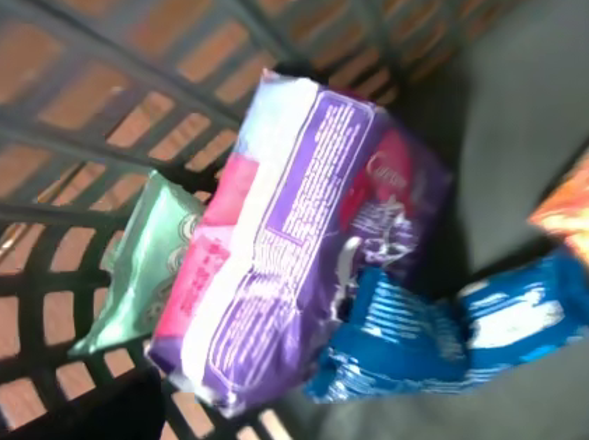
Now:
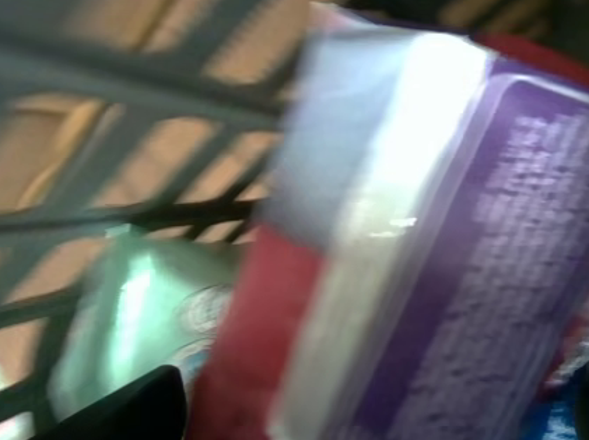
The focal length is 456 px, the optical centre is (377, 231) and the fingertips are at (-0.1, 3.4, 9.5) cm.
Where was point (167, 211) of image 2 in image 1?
[180, 172]
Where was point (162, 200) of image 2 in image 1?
[179, 163]
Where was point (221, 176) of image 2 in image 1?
[210, 156]
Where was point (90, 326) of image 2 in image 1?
[132, 225]
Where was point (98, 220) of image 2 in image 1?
[147, 164]
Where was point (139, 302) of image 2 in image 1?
[161, 212]
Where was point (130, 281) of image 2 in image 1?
[159, 198]
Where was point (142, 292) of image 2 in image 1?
[164, 206]
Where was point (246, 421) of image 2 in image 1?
[216, 249]
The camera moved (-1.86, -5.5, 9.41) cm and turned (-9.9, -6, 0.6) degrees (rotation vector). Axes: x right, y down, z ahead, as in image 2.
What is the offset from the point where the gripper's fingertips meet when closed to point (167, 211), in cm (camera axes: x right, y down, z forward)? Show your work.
Same point in image 1: (180, 172)
Lens distortion: small
Without the rotation = (180, 172) rotated by (9.9, 6, -0.6) degrees = (227, 95)
Shift in y = 95 - 211 = -116 px
Pixels from centre = 95 - 231 = -136 px
Depth = (focal length * move down - pixels from centre * move ahead) / shift = (456 * (-5.5) - (-136) * 9.41) / (-116) = (-2508 - (-1279.76)) / (-116) = -1228.24 / (-116) = 10.6 cm
Right of the camera = (x - centre x) * depth / focal length = (167 - 377) * 10.6 / 456 = -4.9 cm
Down from the camera = (y - centre y) * depth / focal length = (211 - 231) * 10.6 / 456 = -0.5 cm
Offset = (right, down, depth) - fingertips = (-4.9, -0.5, 10.6) - (-0.1, 3.4, 9.5) = (-4.8, -3.9, 1.1) cm
Between the fingers? no
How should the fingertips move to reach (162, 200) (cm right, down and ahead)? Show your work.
Same point in image 1: (179, 163)
Lens distortion: small
Without the rotation = (179, 163) rotated by (9.9, 6, -0.6) degrees = (226, 86)
Shift in y = 86 - 200 = -114 px
Pixels from centre = 86 - 231 = -145 px
Depth = (focal length * move down - pixels from centre * move ahead) / shift = (456 * (-5.5) - (-145) * 9.41) / (-114) = (-2508 - (-1364.45)) / (-114) = -1143.55 / (-114) = 10.0 cm
Right of the camera = (x - centre x) * depth / focal length = (162 - 377) * 10.0 / 456 = -4.7 cm
Down from the camera = (y - centre y) * depth / focal length = (200 - 231) * 10.0 / 456 = -0.7 cm
Offset = (right, down, depth) - fingertips = (-4.7, -0.7, 10.0) - (-0.1, 3.4, 9.5) = (-4.6, -4.1, 0.5) cm
Between the fingers? no
